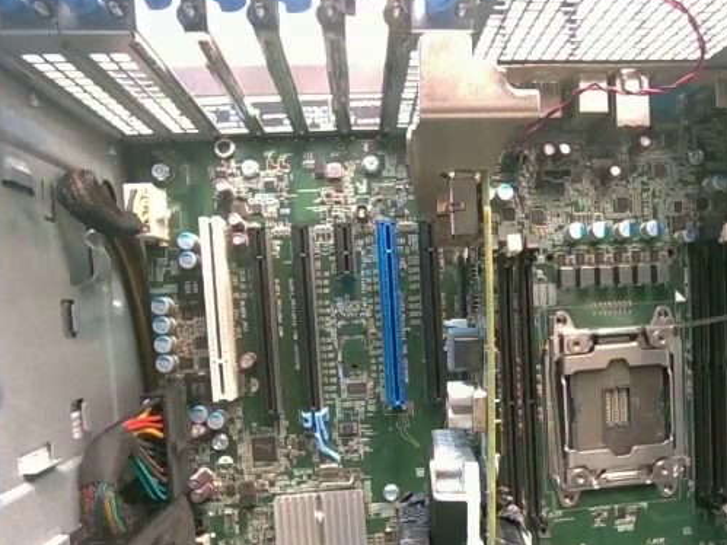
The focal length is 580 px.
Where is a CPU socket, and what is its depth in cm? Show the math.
Position in the image: (614, 376)
Edges: (611, 328), (620, 485)
Apparent span = sqrt((620 - 611)**2 + (485 - 328)**2) = 157 px
Real span ~ 8.3 cm
Distance = focal length * real span / apparent span = 580 * 8.3 / 157 = 30.7 cm
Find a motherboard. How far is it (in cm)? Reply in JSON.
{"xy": [316, 321], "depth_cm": 28.5}
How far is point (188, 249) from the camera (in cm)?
27.1
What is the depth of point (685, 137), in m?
0.300
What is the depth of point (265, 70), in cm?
20.4
